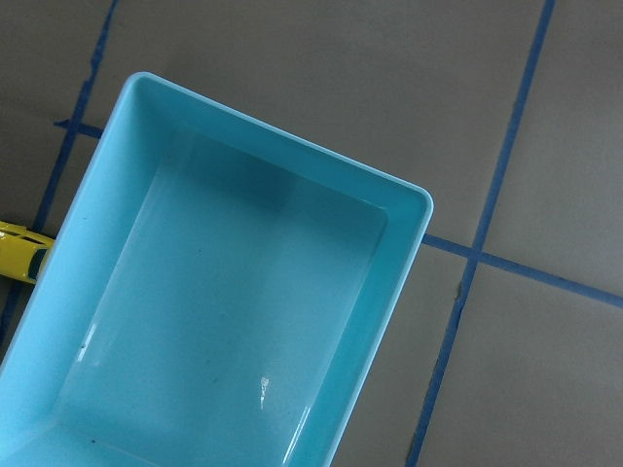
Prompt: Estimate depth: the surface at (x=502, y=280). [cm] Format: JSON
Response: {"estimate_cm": 43.4}

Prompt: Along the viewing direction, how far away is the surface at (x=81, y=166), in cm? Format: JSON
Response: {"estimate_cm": 42.5}

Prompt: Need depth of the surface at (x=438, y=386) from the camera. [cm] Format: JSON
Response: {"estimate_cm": 42.9}

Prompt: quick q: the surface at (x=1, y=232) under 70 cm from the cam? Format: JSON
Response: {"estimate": true}

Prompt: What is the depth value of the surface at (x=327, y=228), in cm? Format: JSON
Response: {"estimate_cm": 42.8}

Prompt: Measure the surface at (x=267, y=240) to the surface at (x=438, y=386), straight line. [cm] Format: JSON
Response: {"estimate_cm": 21.5}

